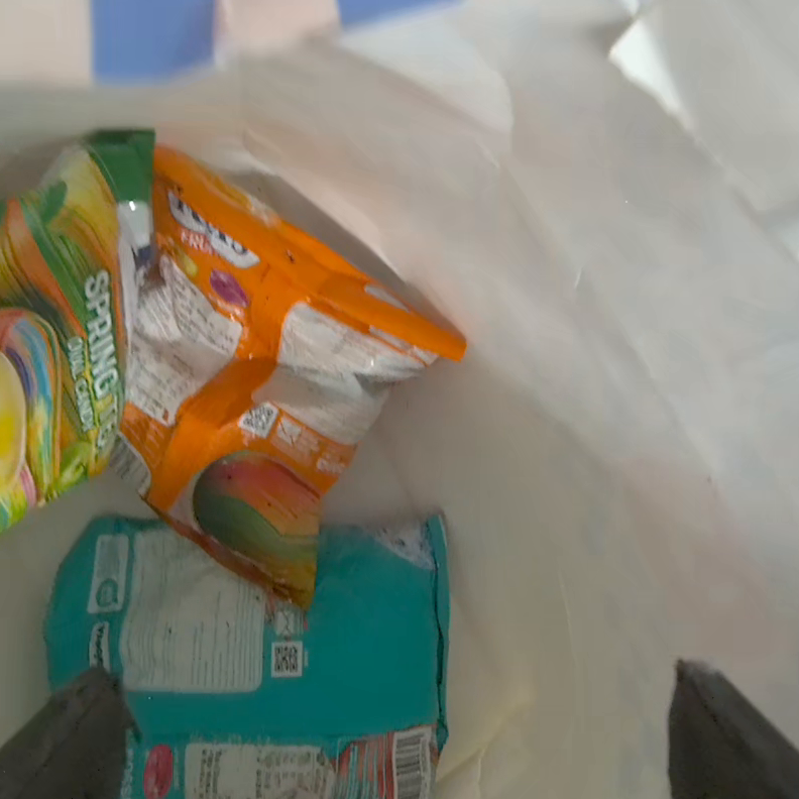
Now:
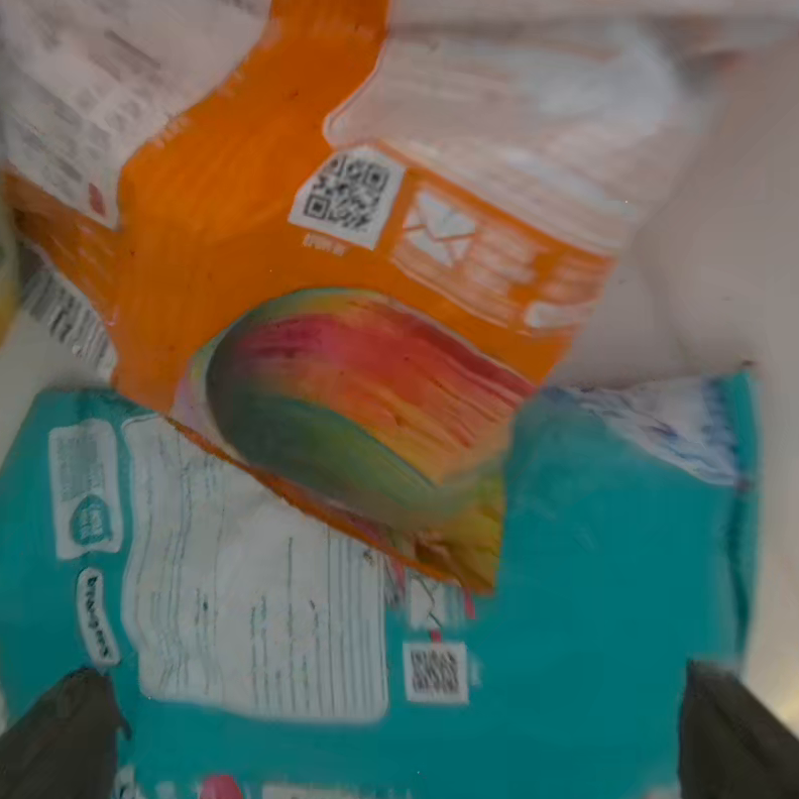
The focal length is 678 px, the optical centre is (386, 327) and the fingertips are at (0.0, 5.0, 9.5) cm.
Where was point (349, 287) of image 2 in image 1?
[255, 451]
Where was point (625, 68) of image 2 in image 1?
[349, 386]
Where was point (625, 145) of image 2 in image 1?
[351, 410]
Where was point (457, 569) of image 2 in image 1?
[294, 597]
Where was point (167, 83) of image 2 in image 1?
[196, 376]
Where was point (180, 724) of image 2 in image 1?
[145, 707]
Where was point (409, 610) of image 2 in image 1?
[276, 625]
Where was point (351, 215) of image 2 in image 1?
[259, 425]
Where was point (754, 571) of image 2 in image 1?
[446, 618]
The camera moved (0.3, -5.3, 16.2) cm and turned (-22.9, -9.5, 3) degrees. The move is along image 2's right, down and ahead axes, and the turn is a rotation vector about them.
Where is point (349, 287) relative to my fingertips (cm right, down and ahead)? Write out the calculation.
Same point in image 1: (255, 451)
Lens distortion: small, but non-square pixels can throw off triangulation
Depth by eye: about 9.0 cm
Right of the camera = (x - centre x) * depth / focal length = (349 - 386) * 9.0 / 678 = -0.5 cm
Down from the camera = (y - centre y) * depth / focal length = (287 - 327) * 9.0 / 678 = -0.5 cm
From the fingertips = (right, down, depth) - fingertips = (-0.5, -0.5, 9.0) - (0.0, 5.0, 9.5) = (-0.5, -5.5, -0.5) cm
Would closing now pinch that exact spot? no
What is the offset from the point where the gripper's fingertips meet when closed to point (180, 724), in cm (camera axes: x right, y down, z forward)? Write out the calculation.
Same point in image 1: (145, 707)
Lens distortion: small
Corrected for the turn = (145, 707) rotated by (22.9, 9.5, -3) degrees = (298, 402)
Disparity in y = 402 - 724 = -322 px
Pixels from centre = 402 - 327 = 75 px
Depth = (focal length * move down - pixels from centre * move ahead) / disparity = (678 * (-5.3) - 75 * 16.2) / (-322) = (-3593.4 - 1215) / (-322) = -4808.4 / (-322) = 14.9 cm
Right of the camera: about -4.5 cm
Down from the camera: about 8.2 cm
From the fingertips = (right, down, depth) - fingertips = (-4.5, 8.2, 14.9) - (0.0, 5.0, 9.5) = (-4.5, 3.2, 5.4) cm
Would closing now pinch that exact spot? no
